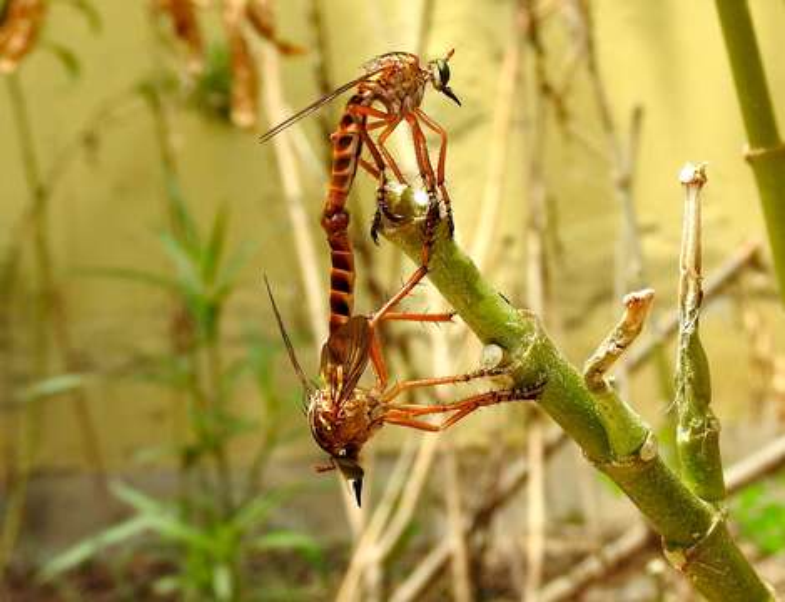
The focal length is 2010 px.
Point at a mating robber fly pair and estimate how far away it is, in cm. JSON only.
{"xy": [358, 331], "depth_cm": 18.9}
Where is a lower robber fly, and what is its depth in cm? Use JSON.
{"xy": [376, 405], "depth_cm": 19.0}
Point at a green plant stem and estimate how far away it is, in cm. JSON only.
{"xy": [695, 362], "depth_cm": 18.1}
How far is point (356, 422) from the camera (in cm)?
18.8
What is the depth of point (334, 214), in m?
0.188
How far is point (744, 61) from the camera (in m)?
0.217
